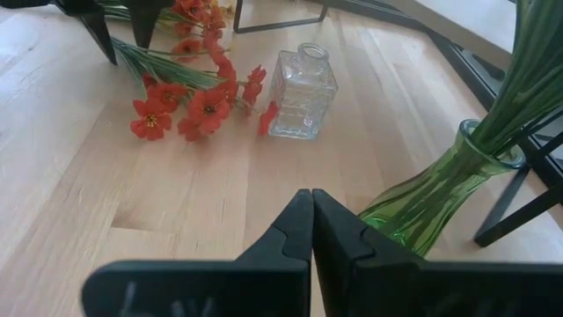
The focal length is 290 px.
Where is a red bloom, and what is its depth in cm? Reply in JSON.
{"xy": [149, 127], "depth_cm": 25.3}
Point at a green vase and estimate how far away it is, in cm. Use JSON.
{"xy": [409, 214], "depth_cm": 20.4}
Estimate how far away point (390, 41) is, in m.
0.545
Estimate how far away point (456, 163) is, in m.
0.165
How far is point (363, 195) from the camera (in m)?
0.276
